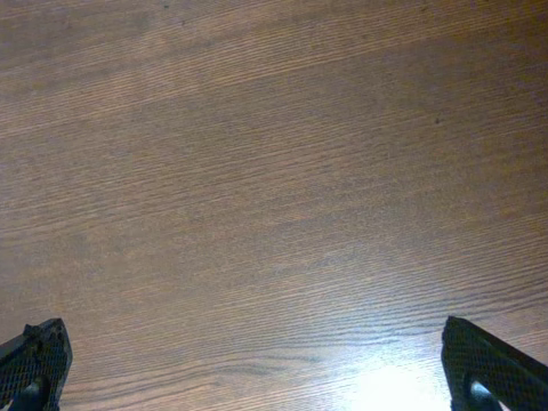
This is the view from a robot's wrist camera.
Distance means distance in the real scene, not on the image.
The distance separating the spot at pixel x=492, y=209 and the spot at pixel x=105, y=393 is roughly 40.4 centimetres.
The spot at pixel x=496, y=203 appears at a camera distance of 36.8 centimetres.
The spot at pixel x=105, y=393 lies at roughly 33.1 centimetres from the camera.
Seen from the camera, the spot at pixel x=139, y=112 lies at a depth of 34.5 centimetres.
